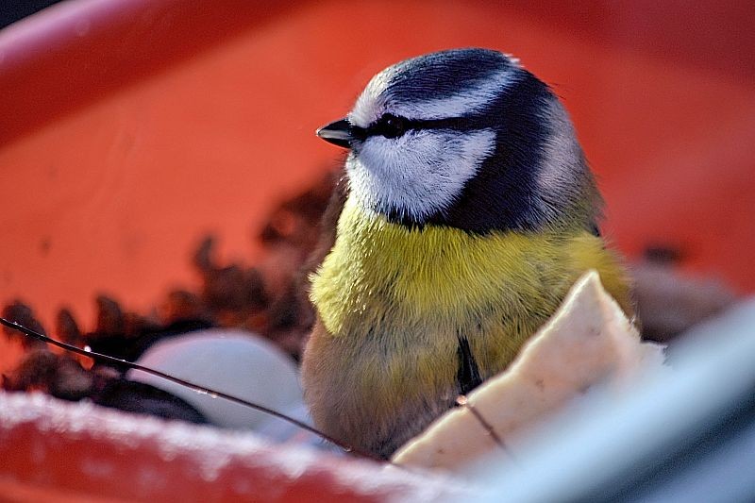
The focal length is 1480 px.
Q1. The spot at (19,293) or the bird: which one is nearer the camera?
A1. the bird

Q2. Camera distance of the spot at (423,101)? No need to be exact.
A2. 21 centimeters

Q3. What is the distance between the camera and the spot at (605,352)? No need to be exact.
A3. 18 centimeters

